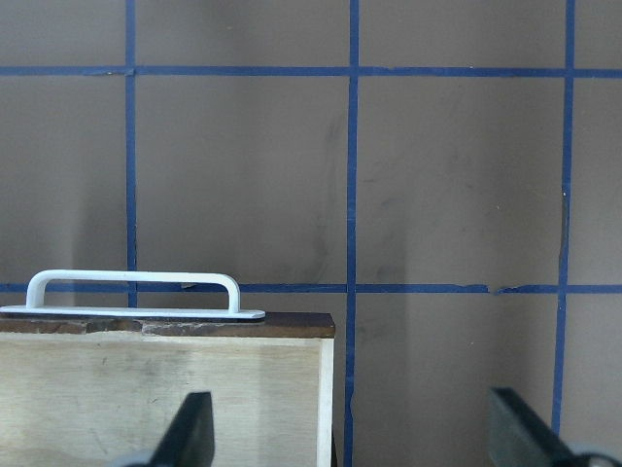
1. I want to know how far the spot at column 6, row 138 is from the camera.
19.4 in
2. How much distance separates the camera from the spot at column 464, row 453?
20.4 in
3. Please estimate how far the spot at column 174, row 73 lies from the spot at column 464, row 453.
21.2 in
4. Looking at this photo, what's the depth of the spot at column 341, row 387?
20.2 in
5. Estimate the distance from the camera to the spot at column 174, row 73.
19.3 in
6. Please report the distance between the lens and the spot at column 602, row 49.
19.4 in
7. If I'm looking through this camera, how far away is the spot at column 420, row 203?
19.7 in
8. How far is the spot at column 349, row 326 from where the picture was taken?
20.0 in
